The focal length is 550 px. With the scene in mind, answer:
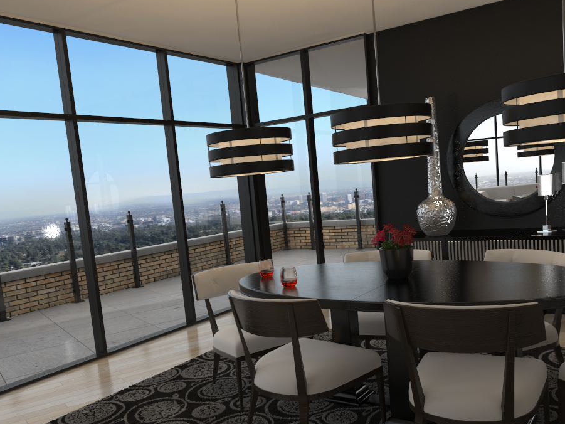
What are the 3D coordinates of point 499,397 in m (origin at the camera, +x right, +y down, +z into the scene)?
(0.88, 0.75, 2.19)

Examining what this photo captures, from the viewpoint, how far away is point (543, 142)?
2.59 metres

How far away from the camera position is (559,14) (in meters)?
4.66

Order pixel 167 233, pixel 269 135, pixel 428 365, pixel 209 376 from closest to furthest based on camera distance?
pixel 428 365 < pixel 269 135 < pixel 209 376 < pixel 167 233

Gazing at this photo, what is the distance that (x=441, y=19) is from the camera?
520cm

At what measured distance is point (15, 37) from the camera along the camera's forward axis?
4.30 m

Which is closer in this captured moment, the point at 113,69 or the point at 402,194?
the point at 113,69

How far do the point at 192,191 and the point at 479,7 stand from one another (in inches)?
125

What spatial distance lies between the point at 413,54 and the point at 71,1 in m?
3.04

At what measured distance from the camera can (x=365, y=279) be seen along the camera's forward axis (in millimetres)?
3063

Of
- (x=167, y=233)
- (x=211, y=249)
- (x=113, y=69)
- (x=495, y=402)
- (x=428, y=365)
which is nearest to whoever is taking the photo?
(x=495, y=402)

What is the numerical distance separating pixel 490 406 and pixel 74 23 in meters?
4.08

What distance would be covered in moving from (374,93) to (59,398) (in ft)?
13.0

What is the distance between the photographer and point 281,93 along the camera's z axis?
622 centimetres

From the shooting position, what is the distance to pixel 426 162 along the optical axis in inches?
212

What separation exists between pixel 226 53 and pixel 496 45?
263 cm

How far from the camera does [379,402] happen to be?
10.2 ft

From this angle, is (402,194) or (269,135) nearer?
(269,135)

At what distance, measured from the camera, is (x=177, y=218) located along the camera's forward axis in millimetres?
5558

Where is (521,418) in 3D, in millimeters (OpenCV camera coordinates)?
(962, 831, 2169)

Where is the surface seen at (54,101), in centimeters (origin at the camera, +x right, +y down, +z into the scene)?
(-183, -88, 453)

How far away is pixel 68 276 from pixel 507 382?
3.57m

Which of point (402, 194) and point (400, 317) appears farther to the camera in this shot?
point (402, 194)
